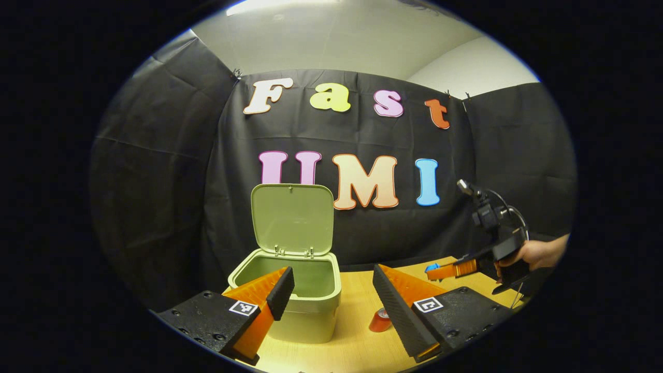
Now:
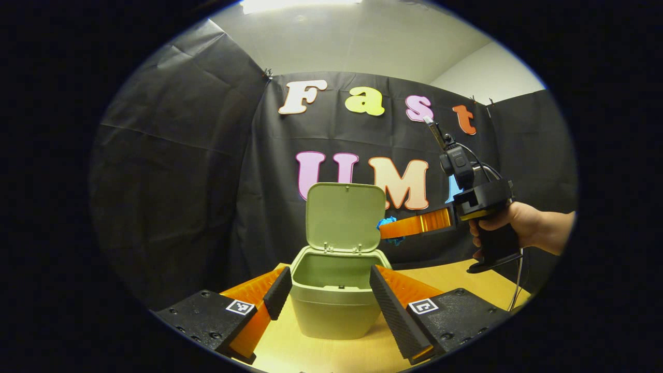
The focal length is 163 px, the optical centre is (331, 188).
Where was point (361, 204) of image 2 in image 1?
[308, 205]
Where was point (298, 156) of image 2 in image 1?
[261, 156]
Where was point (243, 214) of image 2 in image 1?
[211, 217]
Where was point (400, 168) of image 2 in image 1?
[366, 165]
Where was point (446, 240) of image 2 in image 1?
[420, 239]
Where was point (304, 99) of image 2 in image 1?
[269, 98]
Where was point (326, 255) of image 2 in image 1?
[278, 258]
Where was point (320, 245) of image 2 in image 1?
[271, 248]
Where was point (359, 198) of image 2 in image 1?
[305, 199]
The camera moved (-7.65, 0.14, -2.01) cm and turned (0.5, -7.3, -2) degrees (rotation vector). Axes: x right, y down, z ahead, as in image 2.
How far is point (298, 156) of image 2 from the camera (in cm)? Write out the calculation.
In image 1: (261, 156)
Lens distortion: too large to triangulate
Depth by eye ≈ 78.7 cm
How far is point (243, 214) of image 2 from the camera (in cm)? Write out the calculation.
In image 1: (211, 217)
Lens distortion: too large to triangulate
Depth by eye ≈ 78.9 cm
